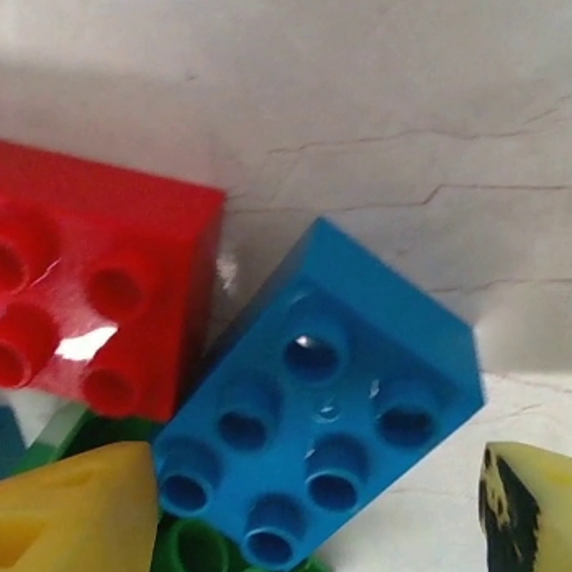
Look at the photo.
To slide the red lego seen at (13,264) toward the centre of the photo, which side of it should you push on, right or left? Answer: left
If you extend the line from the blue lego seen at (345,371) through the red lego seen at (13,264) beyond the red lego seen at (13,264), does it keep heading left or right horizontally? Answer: left
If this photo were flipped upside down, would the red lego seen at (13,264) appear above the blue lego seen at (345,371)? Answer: no
